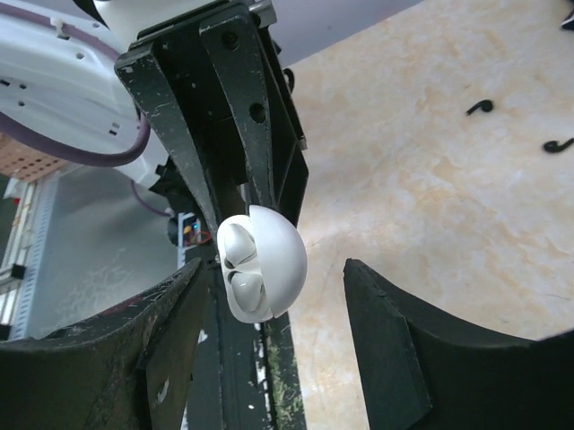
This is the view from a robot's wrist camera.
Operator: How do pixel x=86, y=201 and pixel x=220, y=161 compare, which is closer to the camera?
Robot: pixel x=220, y=161
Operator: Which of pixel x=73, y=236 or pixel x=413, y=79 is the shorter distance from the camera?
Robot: pixel x=413, y=79
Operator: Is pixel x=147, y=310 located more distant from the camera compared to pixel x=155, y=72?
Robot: no
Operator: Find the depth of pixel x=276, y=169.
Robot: 17.2 cm
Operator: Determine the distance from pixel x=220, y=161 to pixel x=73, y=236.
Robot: 63.4 cm
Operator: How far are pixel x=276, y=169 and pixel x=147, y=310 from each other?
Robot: 10.0 cm
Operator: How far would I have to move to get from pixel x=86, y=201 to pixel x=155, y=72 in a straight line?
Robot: 67.4 cm
